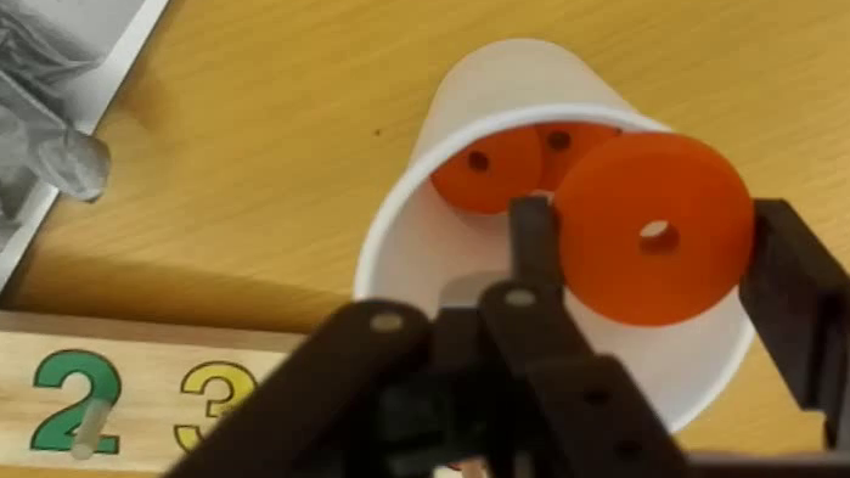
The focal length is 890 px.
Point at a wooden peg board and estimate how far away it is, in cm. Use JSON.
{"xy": [147, 408], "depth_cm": 29.1}
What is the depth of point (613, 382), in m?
0.099
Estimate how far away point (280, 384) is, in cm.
10.5
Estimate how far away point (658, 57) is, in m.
0.286
